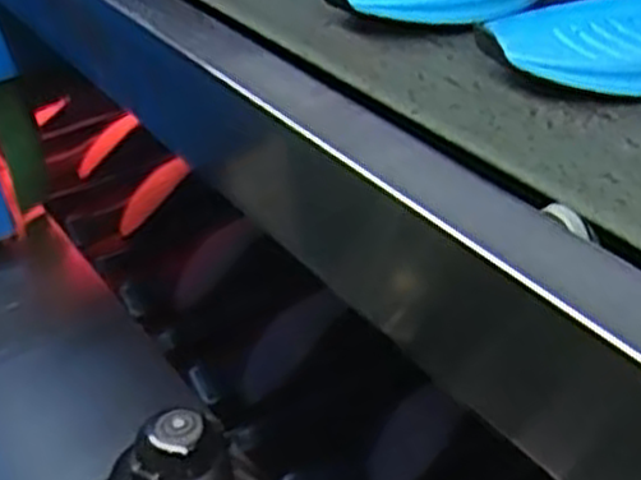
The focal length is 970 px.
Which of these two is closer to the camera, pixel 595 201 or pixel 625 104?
pixel 595 201

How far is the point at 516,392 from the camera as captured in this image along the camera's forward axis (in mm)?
789

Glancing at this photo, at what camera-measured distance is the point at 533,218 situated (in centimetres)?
43.2

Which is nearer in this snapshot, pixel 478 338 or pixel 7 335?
pixel 478 338

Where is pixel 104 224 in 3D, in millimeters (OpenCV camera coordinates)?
(-277, -21, 1263)

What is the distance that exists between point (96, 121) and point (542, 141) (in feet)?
3.192

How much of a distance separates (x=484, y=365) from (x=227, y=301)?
0.456 metres

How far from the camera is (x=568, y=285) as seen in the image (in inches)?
15.24

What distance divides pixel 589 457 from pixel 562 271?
44.0 cm

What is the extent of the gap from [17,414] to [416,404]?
15.08 inches

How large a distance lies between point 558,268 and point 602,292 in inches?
0.90

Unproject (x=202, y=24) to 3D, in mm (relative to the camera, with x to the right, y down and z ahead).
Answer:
(-77, -141, 639)

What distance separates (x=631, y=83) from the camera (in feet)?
1.664

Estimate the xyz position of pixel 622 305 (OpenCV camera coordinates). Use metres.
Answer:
(0.117, 0.025, 0.372)

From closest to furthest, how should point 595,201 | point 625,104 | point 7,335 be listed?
point 595,201 < point 625,104 < point 7,335

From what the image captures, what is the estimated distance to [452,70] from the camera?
0.561 meters

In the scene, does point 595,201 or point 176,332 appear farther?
point 176,332

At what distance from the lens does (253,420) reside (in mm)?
963

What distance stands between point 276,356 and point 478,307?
367 mm

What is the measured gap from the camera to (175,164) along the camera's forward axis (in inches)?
48.53

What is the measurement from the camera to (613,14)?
1.861 feet

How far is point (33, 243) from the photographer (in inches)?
46.21

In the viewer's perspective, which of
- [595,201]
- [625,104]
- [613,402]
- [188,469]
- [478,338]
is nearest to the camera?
[595,201]
